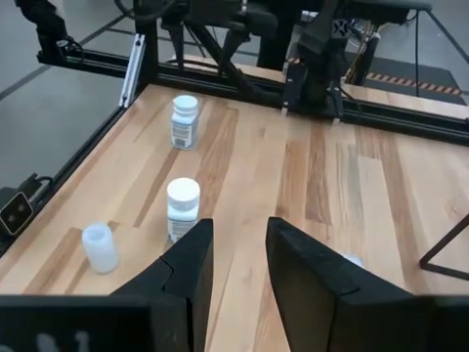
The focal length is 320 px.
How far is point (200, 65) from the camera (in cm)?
78.5
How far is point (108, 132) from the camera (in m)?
0.590
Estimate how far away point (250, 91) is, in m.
0.699
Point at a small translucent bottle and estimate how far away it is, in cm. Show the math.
Position in the image: (97, 239)
Endpoints: (85, 251), (113, 245)
Apparent span = √((113 - 85)² + (251 - 245)²) = 29 px
True span ≈ 3.0 cm
Depth = focal length × true span / apparent span = 320 × 3.0 / 29 = 33.1 cm
